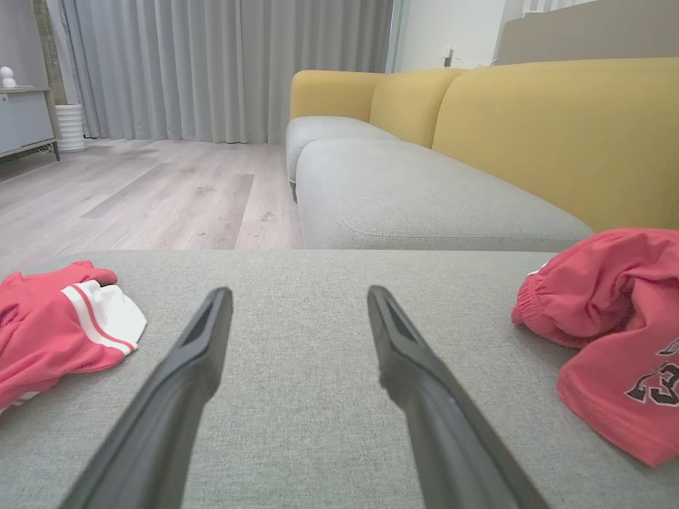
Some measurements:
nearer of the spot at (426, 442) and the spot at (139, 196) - The spot at (426, 442)
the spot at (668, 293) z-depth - 0.217 meters
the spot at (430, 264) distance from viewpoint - 0.443 meters
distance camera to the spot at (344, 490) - 0.182 meters
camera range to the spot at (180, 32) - 3.056 meters
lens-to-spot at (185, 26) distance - 3.049 meters
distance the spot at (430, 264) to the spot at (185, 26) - 3.679 meters
